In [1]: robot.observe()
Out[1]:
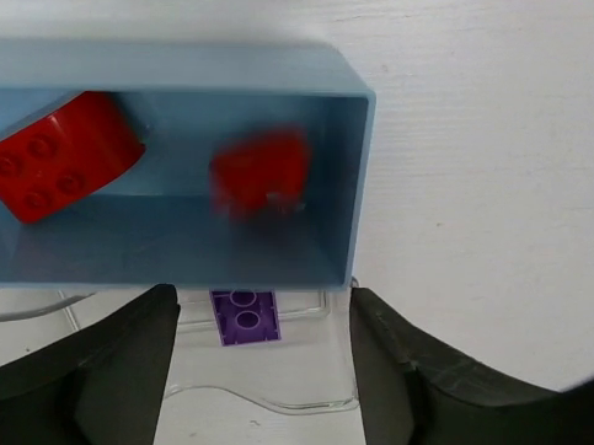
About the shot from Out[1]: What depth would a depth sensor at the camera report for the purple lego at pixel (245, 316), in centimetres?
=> I'd say 24.1 centimeters.
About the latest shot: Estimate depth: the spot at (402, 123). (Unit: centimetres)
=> Estimated at 22.5 centimeters.
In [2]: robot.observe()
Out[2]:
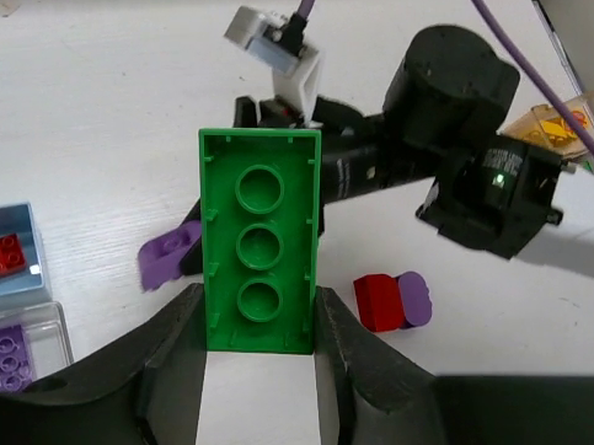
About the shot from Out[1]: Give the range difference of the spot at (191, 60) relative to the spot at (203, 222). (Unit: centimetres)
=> Approximately -4.1 centimeters.
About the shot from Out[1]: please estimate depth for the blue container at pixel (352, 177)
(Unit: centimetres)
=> Somewhere near 16.5 centimeters.
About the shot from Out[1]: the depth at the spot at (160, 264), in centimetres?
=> Approximately 17.9 centimeters.
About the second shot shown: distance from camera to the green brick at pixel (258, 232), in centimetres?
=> About 13.8 centimeters from the camera.
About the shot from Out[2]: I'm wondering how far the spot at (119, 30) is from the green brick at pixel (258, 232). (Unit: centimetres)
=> Around 51.4 centimeters.
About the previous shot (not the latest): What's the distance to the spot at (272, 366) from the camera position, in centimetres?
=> The depth is 29.9 centimeters.
